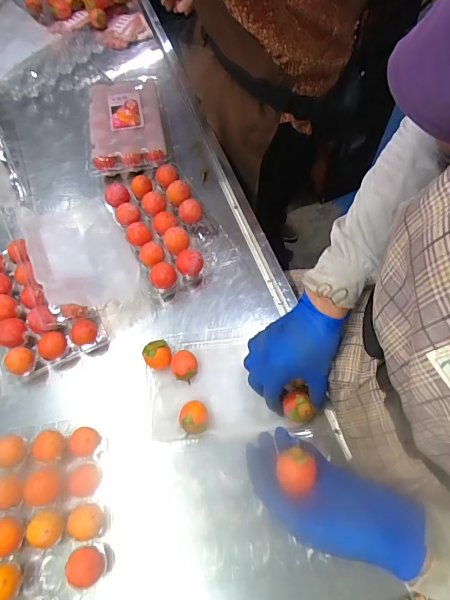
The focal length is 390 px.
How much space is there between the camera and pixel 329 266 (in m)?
0.431

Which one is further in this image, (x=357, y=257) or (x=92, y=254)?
(x=92, y=254)

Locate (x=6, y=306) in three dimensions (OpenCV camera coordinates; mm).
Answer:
(-300, 9, 537)

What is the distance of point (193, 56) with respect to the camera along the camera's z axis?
676 mm

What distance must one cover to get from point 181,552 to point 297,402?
0.244 metres

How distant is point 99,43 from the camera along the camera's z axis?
76.8 centimetres

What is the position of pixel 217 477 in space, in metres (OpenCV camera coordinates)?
(-0.009, 0.213, 0.467)

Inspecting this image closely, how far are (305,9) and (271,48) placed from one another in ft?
0.200

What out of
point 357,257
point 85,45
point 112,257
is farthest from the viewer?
point 85,45

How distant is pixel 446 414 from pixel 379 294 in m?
0.100

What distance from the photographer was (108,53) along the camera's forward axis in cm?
78.5

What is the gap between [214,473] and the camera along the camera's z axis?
0.469 metres

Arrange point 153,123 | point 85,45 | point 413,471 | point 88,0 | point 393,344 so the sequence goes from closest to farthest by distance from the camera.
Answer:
point 393,344 → point 413,471 → point 153,123 → point 85,45 → point 88,0

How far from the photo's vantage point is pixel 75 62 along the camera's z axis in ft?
2.504

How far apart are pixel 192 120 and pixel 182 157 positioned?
13.5 cm

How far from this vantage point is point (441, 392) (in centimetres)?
24.4

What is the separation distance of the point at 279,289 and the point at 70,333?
30.5 centimetres

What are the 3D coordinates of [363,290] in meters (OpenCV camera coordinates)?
(0.149, -0.010, 0.419)

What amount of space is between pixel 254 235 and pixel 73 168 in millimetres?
346

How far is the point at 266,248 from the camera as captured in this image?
610mm

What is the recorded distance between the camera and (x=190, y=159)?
0.694 m

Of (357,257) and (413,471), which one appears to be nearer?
(413,471)

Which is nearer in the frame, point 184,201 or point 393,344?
point 393,344
